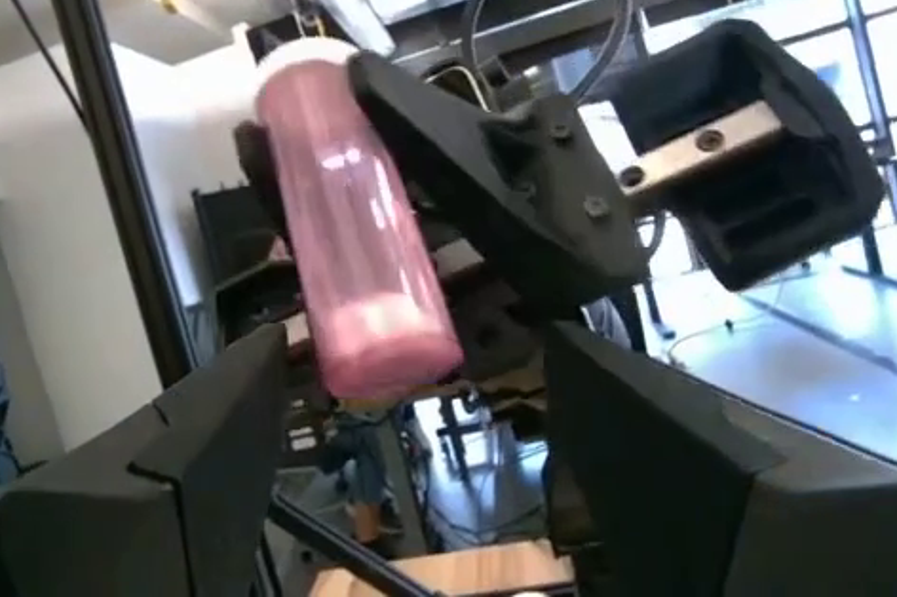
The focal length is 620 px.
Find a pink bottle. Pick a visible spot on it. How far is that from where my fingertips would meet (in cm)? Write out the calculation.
Where the fingertips would meet: pixel (433, 358), depth ≈ 10.9 cm
Pink bottle: pixel (386, 343), depth ≈ 9.9 cm
Forward = object depth - fingertip depth = 9.9 - 10.9 = -1.0 cm
Right of the fingertips ≈ -0.8 cm
Down from the fingertips ≈ -0.4 cm
Straight-line distance = √(forward² + right² + down²) = √((-1.0)² + (-0.8)² + (-0.4)²) = 1.3 cm
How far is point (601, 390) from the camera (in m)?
0.085
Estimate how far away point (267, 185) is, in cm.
12.4
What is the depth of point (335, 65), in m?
0.124
